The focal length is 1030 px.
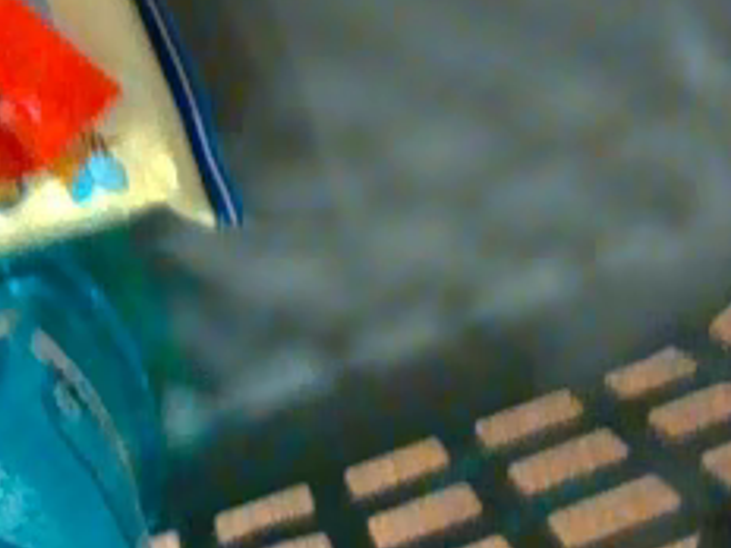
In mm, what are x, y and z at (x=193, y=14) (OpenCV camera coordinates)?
(-44, -67, 256)

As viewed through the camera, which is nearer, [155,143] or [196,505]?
[155,143]

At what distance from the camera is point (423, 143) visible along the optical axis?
0.28m

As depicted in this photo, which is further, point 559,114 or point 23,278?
point 559,114

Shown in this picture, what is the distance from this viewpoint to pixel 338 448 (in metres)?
0.28

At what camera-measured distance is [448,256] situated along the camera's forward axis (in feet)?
0.94

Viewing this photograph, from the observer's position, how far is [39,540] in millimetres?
141

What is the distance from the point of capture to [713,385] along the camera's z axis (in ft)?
0.87

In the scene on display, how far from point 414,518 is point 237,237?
0.275ft

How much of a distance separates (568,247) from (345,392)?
7.3 centimetres

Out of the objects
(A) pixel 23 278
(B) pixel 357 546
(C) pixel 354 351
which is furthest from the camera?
(C) pixel 354 351

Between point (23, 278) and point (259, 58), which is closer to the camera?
point (23, 278)

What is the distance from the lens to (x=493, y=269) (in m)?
0.29

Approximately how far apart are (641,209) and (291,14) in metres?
0.11

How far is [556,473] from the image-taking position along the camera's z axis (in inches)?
9.80

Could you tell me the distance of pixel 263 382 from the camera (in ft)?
0.93

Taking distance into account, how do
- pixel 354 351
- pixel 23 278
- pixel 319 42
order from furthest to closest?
pixel 354 351 → pixel 319 42 → pixel 23 278

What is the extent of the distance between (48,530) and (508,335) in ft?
0.57

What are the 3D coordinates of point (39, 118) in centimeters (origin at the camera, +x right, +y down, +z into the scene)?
(-6.9, -3.3, 20.9)

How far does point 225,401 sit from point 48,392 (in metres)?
0.12

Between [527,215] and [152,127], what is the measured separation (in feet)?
0.36

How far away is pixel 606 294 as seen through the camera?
29.6 cm

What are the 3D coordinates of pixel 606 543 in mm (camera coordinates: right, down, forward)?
(48, 55, 223)
